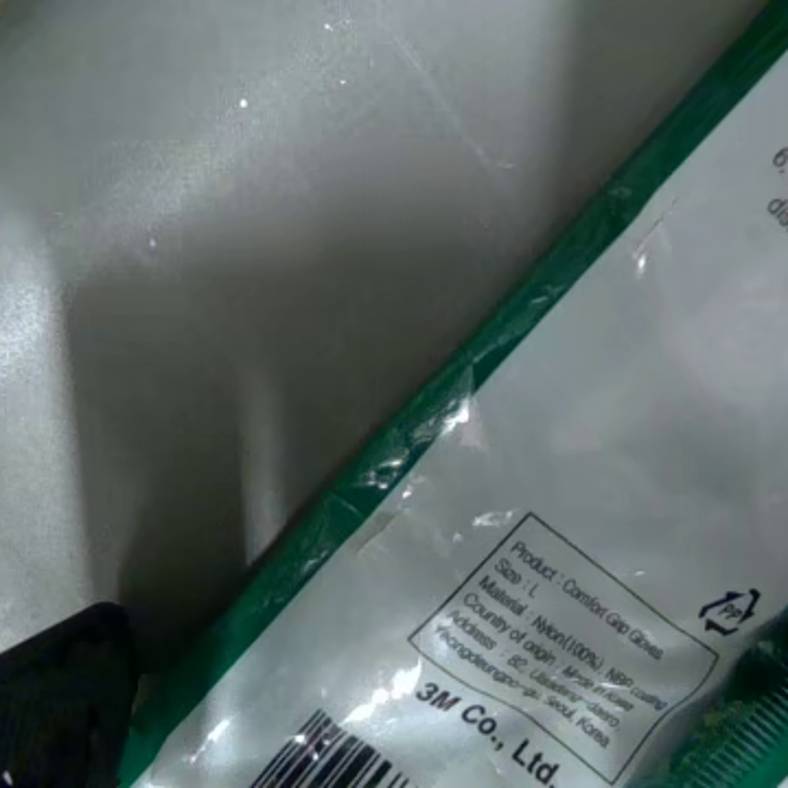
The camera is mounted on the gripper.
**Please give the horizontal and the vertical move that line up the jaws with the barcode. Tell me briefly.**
The offset is 18 mm to the left and 12 mm down.

